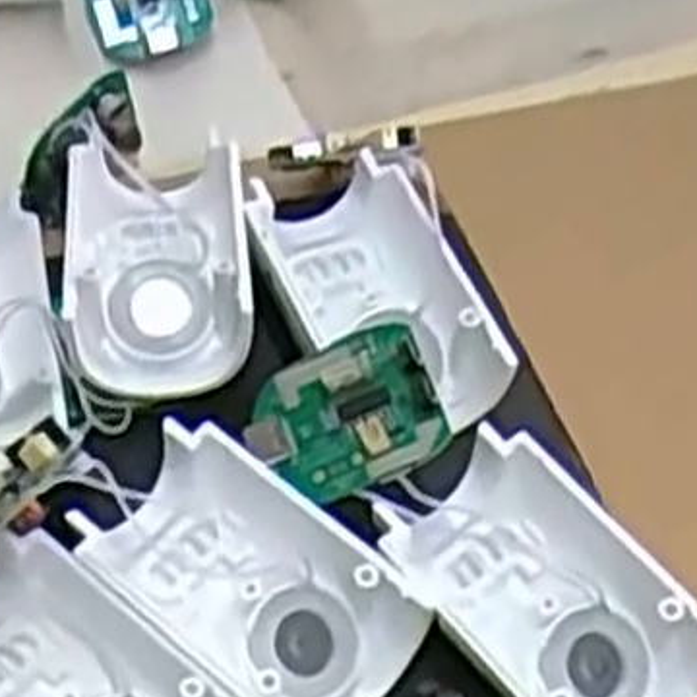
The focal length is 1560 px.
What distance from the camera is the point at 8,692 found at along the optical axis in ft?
0.863

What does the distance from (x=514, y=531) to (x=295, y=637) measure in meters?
0.046

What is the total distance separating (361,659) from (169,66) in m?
0.165

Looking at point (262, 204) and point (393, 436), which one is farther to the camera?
point (262, 204)

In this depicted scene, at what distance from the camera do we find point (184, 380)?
0.962 feet

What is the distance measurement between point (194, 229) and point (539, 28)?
0.118 metres

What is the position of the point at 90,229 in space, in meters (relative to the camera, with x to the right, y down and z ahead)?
(-0.052, -0.024, 0.309)

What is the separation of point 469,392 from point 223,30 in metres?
0.124

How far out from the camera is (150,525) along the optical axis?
282 mm

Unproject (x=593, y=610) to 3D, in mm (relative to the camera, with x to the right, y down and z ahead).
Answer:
(42, 45, 270)

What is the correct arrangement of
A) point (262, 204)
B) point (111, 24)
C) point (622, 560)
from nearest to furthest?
point (622, 560), point (262, 204), point (111, 24)

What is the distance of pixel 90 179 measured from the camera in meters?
0.317

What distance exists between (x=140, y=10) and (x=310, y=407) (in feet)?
0.462

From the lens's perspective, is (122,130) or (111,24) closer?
(122,130)

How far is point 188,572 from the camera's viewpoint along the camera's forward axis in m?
0.279

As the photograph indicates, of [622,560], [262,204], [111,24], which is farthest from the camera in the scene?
[111,24]

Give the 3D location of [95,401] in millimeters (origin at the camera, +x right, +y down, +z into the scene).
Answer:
(-48, 10, 294)

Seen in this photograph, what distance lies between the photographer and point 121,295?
29.8cm

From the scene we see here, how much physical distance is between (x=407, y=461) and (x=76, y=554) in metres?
0.060

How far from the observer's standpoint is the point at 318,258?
0.320 meters

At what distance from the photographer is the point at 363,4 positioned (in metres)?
0.388

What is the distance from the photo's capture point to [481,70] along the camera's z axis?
0.381m

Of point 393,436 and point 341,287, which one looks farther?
point 341,287
